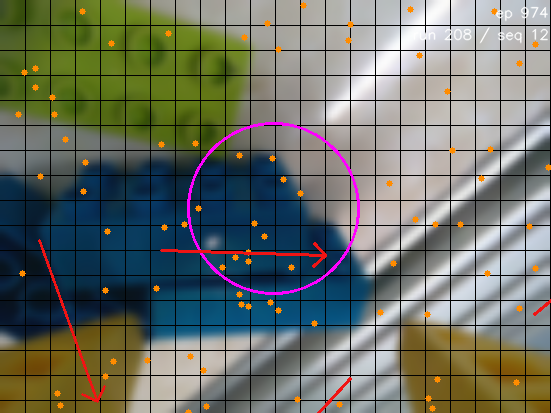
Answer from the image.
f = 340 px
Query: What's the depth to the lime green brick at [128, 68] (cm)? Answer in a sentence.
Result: It's roughly 8.1cm from the lens.
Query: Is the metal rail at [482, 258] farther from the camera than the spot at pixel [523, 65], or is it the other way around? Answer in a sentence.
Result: I'd go with the metal rail at [482, 258].
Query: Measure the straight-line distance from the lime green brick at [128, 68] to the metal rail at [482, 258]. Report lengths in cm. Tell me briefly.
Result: About 16.0cm.
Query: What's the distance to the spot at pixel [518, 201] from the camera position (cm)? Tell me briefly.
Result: Roughly 14.2cm.
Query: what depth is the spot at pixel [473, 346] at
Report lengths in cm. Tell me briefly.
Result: About 7.3cm.
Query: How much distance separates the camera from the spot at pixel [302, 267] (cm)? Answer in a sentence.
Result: I'd estimate 10.0cm.
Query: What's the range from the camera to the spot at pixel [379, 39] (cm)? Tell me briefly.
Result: Roughly 9.8cm from the viewpoint.
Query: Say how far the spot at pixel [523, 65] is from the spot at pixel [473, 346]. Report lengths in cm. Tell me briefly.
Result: Estimated: 9.3cm.
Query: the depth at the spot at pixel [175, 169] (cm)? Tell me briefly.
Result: Roughly 10.5cm.
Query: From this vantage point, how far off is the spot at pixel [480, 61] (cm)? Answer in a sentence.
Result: The spot at pixel [480, 61] sits about 10.6cm away.
